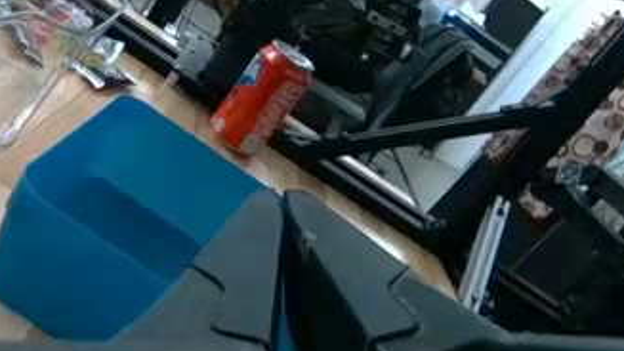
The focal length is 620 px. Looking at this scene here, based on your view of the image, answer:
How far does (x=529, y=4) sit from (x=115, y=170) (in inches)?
186.33

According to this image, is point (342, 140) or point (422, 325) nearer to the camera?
point (422, 325)

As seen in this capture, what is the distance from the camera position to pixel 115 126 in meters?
0.44

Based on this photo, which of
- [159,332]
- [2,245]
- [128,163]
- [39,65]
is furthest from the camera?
[128,163]

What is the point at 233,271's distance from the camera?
74mm

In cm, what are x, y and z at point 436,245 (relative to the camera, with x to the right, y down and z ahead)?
(15.6, 8.8, 84.1)

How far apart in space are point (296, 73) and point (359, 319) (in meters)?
0.59

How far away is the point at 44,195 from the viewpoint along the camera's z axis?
37.6 cm

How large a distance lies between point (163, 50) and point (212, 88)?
0.309ft

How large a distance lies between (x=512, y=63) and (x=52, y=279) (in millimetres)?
4903

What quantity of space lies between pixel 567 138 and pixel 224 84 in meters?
0.42

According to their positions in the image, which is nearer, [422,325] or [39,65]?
[422,325]

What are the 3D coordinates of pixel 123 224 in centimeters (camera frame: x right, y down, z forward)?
(-13.6, 3.5, 43.5)

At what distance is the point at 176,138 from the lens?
45.2 centimetres

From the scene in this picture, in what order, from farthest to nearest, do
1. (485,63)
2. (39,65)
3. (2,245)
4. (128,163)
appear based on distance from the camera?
(485,63)
(128,163)
(39,65)
(2,245)

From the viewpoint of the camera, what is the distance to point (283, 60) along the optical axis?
63.7 cm

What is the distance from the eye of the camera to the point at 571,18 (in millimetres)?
4642

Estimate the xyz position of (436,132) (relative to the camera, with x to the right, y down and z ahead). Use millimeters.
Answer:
(148, -54, 780)

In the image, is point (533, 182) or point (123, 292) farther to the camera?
point (533, 182)

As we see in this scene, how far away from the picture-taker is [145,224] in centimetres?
45.3

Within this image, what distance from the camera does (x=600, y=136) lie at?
3.41 m

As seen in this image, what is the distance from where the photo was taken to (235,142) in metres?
0.67
